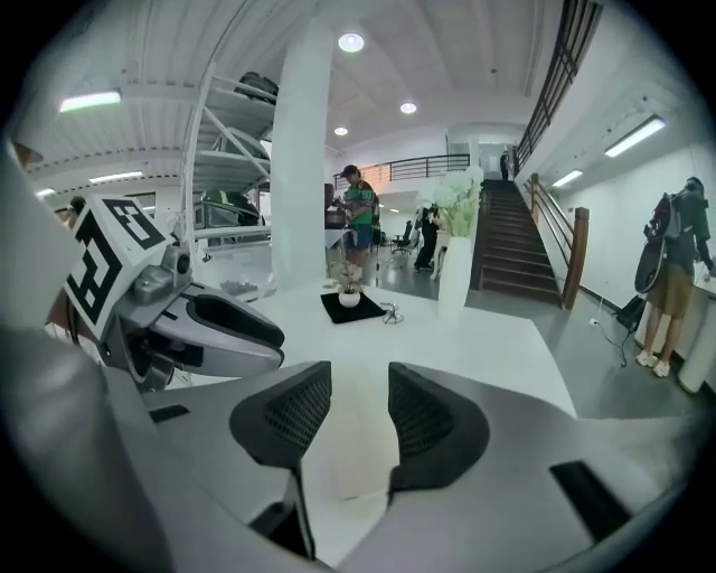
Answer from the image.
As far as I can tell, the spot at pixel 396,214 is 569 centimetres from the camera.
Of the case @ 356,438 and the spot at pixel 376,124, the shallower in depth is the case @ 356,438.
The photo places the spot at pixel 449,166 at a depth of 452 centimetres.
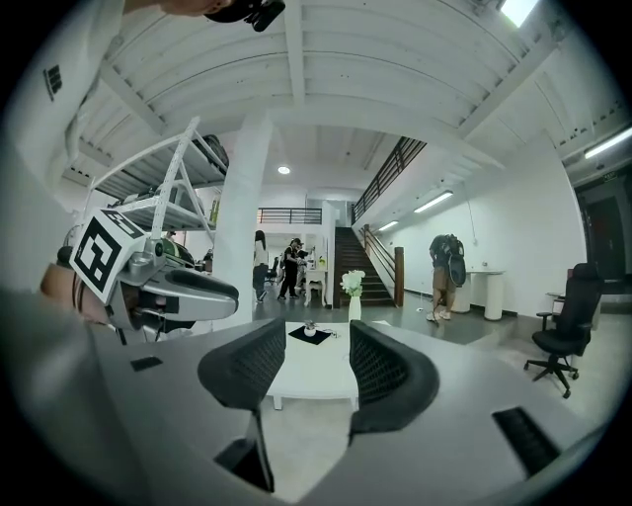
As far as I can tell, the mat @ 313,340 is 71 centimetres from the camera.
Of the spot at pixel 261,311 and the spot at pixel 396,177, the shallower in depth is the spot at pixel 261,311.
The photo places the spot at pixel 224,199 at a depth of 99 centimetres.
